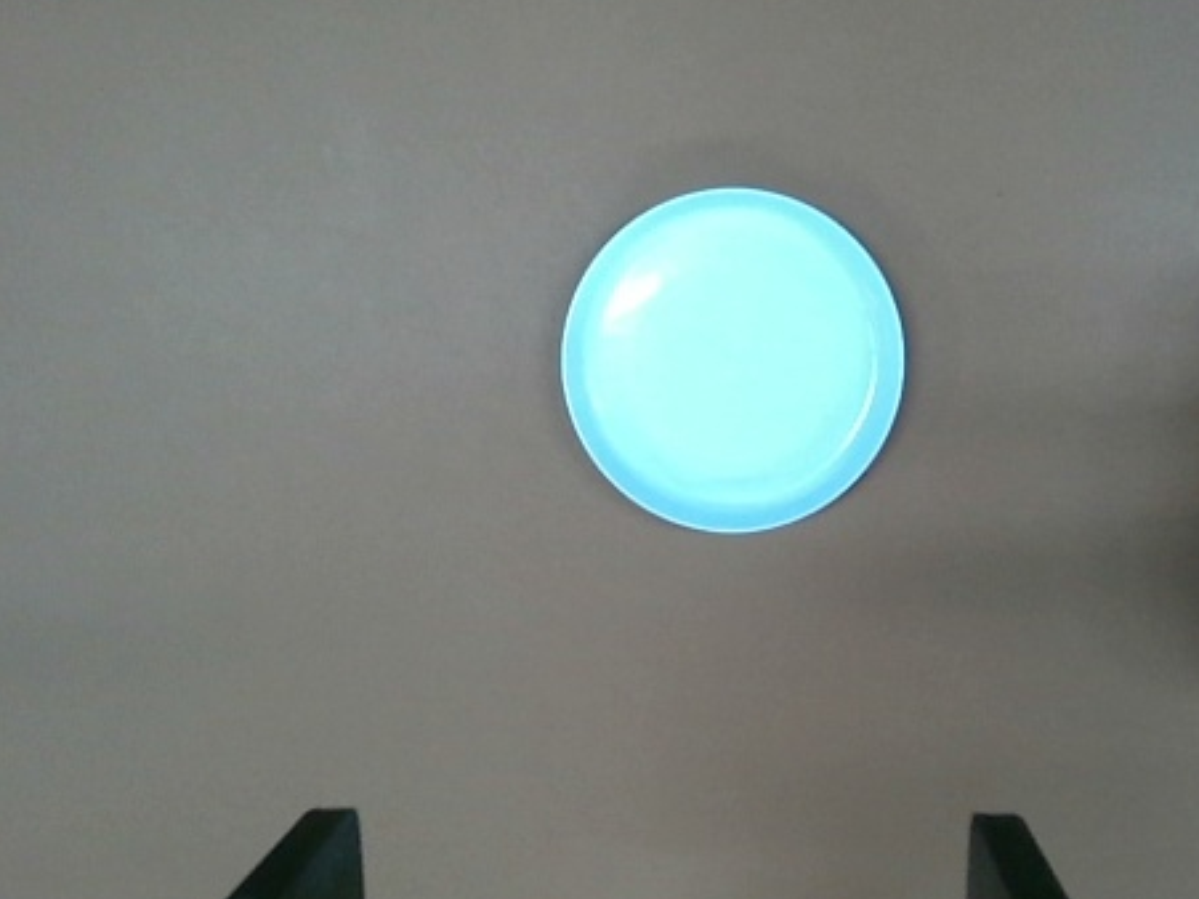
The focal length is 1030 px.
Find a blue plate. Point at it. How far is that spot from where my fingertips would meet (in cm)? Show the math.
Where the fingertips would meet: pixel (664, 872), depth ≈ 16.4 cm
Blue plate: pixel (735, 331), depth ≈ 57.1 cm
Ahead = object depth - fingertip depth = 57.1 - 16.4 = 40.7 cm
Right of the fingertips ≈ 1.4 cm
Down from the fingertips ≈ -14.6 cm
Total distance = √(ahead² + right² + down²) = √(40.7² + 1.4² + (-14.6)²) = 43.3 cm
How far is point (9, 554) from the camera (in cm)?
60.6
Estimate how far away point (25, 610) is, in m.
0.61
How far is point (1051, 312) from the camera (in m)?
0.57
